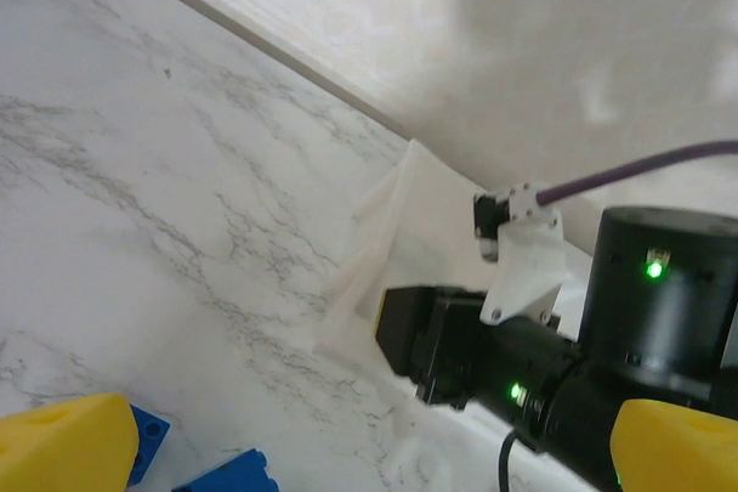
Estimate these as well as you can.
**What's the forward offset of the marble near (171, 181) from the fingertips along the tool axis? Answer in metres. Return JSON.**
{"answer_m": 0.250}

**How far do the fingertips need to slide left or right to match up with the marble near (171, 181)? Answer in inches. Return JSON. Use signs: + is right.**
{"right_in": -5.7}

